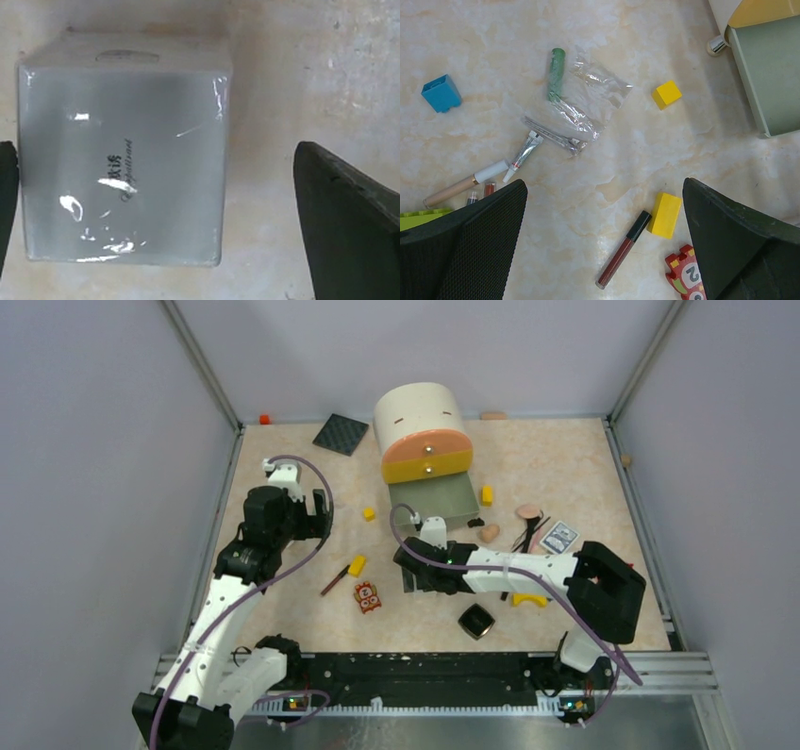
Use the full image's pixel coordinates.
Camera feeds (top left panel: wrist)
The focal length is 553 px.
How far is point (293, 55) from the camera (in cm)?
18.3
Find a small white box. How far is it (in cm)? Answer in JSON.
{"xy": [123, 124], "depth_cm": 13.7}
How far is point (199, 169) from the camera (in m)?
0.139
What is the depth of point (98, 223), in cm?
14.3
